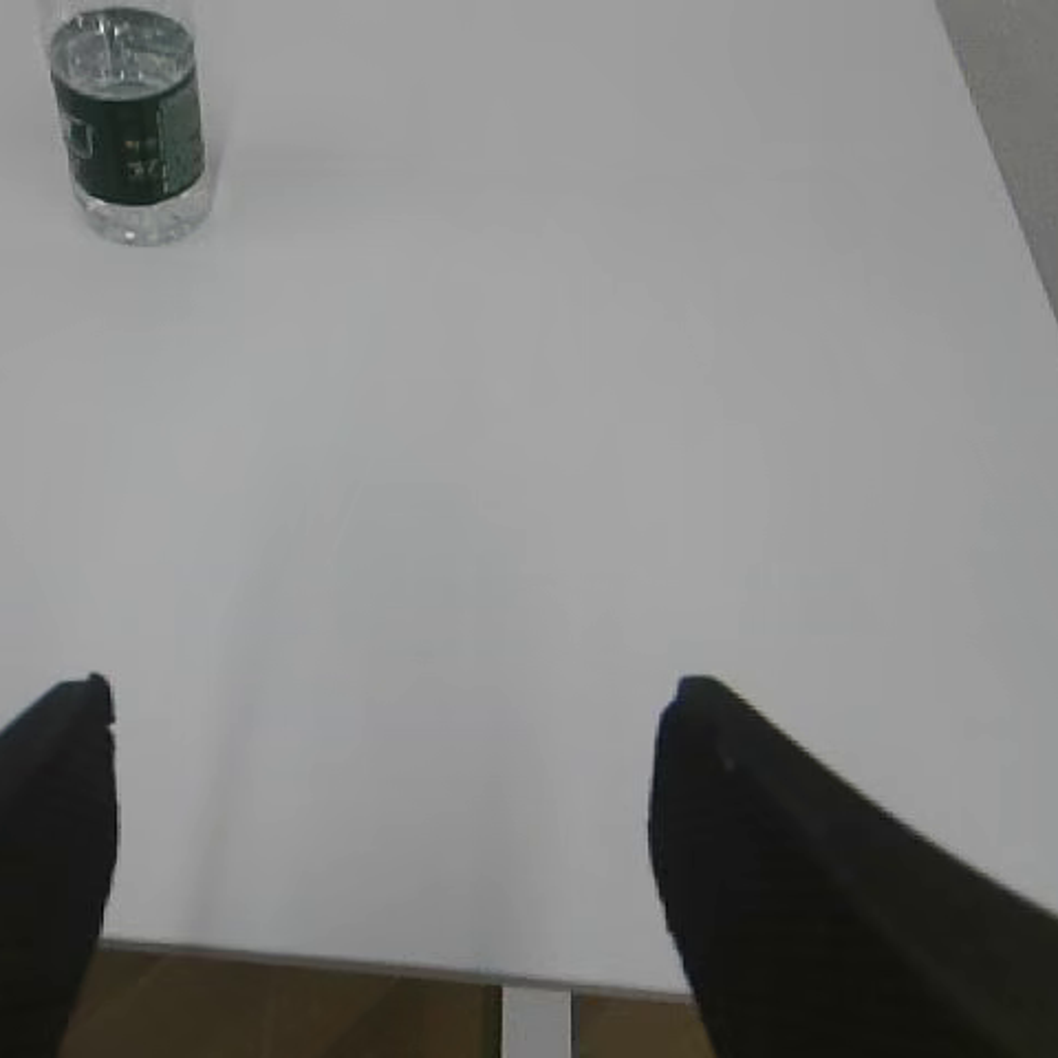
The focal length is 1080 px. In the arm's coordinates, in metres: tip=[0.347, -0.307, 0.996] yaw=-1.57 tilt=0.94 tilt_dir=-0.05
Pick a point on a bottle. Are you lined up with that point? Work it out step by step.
Bottle: pixel (117, 54)
Where the gripper would land if lowered straight down: (311, 955)
Offset right in the picture ≈ -0.081 m
Offset up in the picture ≈ 0.305 m
Picture right, in the arm's axes = (cos(yaw), sin(yaw)) = (cos(-1.57), sin(-1.57)) = (0.001, -1.000)
Picture up, in the arm's axes = (-sin(yaw), cos(yaw)) = (1.000, 0.001)
Move = offset right · picture right + offset up · picture up = -0.081 · (0.001, -1.000) + 0.305 · (1.000, 0.001) = (0.305, 0.081) m
Target = tip + move = (0.347, -0.307) + (0.305, 0.081) = (0.652, -0.226) m
Length of the move = √(0.305² + 0.081²) = 0.316 m
Lined up (within 0.02 m)? 0.316 ≥ 0.02, so no
